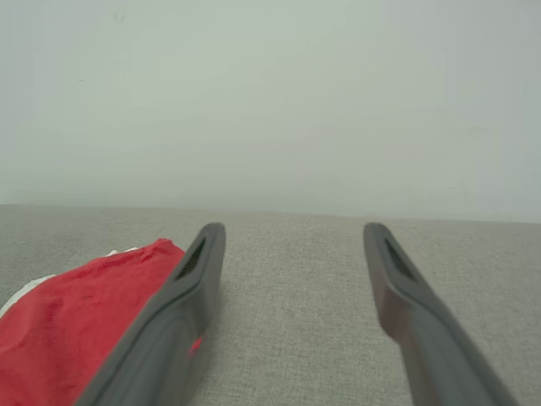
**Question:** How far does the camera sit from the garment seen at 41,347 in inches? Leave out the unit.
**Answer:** 7.9

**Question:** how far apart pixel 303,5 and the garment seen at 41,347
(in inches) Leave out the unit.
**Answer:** 19.4

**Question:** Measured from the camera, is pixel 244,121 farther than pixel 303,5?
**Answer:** yes

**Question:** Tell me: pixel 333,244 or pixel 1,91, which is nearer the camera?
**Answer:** pixel 333,244

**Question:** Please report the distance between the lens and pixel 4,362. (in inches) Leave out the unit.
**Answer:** 7.5

